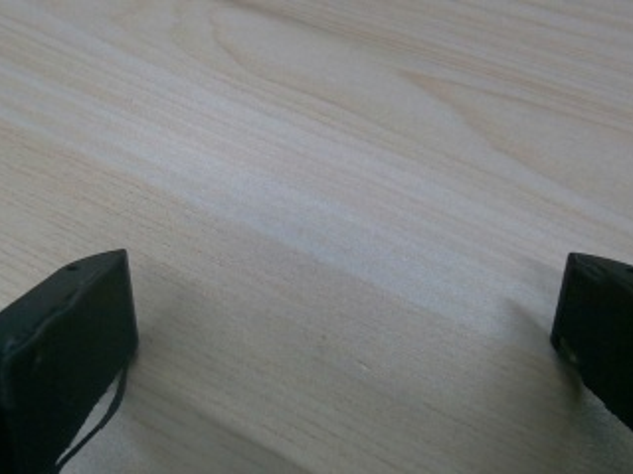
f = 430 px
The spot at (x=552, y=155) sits 13 cm from the camera.
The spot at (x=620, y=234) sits 12 cm from the camera.
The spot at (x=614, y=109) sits 14 cm from the camera.
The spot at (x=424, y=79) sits 15 cm from the camera.
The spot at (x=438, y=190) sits 13 cm from the camera.
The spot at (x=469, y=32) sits 16 cm from the camera.
